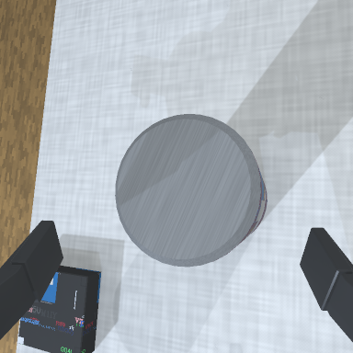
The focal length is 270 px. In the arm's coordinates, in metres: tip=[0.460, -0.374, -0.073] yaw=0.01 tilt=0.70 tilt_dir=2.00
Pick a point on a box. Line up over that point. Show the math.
Box: at (65, 313)
Spot straight below the gripper: (183, 242)
Gap right in the picture ≈ -0.140 m
Gap up in the picture ≈ -0.081 m
Picture right, in the arm's axes = (cos(yaw), sin(yaw)) = (cos(0.01), sin(0.01)) = (1.000, 0.010)
Picture up, in the arm's axes = (-sin(yaw), cos(yaw)) = (-0.010, 1.000)
Move = gap right × picture right + gap up × picture up = -0.140 × (1.000, 0.010) + (-0.081) × (-0.010, 1.000) = (-0.139, -0.082) m
Goal = tip + move = (0.460, -0.374) + (-0.139, -0.082) = (0.321, -0.456) m
Distance to move = √((-0.139)² + (-0.082)²) = 0.161 m
Lined up before the move (within 0.02 m)? 0.161 ≥ 0.02, so no
